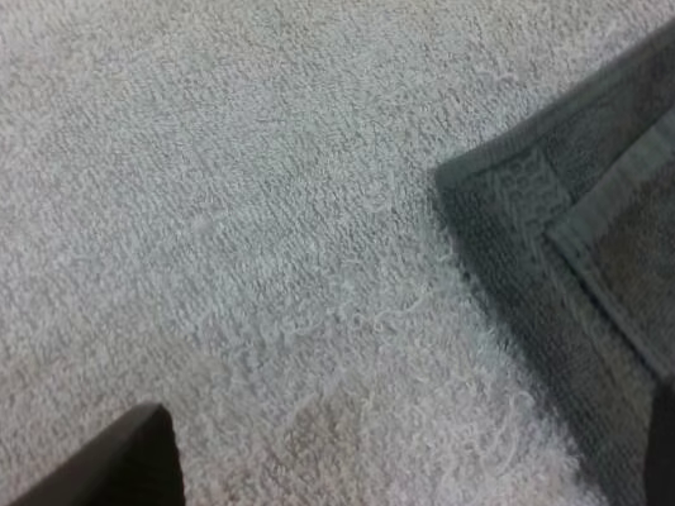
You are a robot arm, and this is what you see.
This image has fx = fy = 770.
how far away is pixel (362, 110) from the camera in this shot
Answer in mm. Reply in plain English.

The distance between the lens and pixel (362, 110) is 261 millimeters.

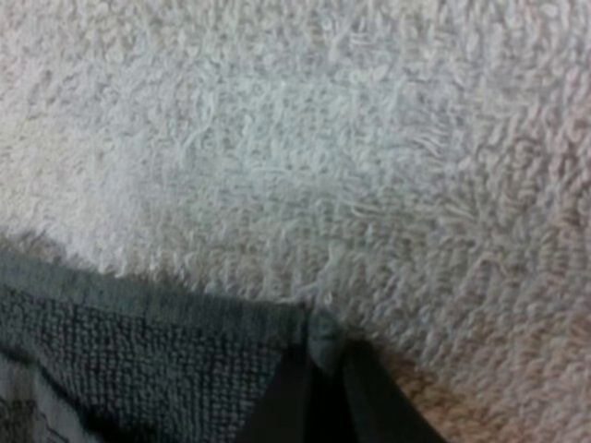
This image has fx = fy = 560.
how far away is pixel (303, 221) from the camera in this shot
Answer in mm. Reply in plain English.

The distance between the lens and pixel (303, 221) is 108 millimeters.

